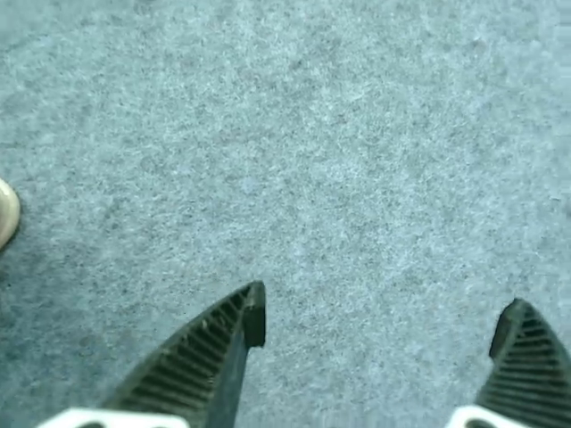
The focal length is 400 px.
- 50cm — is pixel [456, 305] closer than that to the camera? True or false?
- True
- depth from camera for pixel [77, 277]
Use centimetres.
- Roughly 16cm from the viewpoint.
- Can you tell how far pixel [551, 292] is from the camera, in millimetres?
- 212mm from the camera.
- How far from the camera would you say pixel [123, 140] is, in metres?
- It's 0.18m away.
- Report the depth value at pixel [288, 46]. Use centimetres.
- Maybe 21cm.
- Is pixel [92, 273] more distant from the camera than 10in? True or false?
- False
